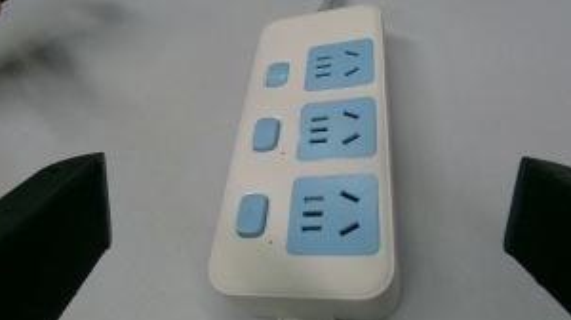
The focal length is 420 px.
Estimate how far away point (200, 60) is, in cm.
30.3
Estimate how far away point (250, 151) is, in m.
0.19
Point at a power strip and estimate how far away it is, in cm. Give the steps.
Pixel: (318, 164)
Opposite edges: (227, 180), (391, 171)
Size in pixels = sqrt((391 - 227)^2 + (180 - 171)^2) = 164 px
Real size: about 7.0 cm
Depth = focal length * real size / size in pixels = 420 * 7.0 / 164 = 17.9 cm
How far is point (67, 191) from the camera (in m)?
0.07
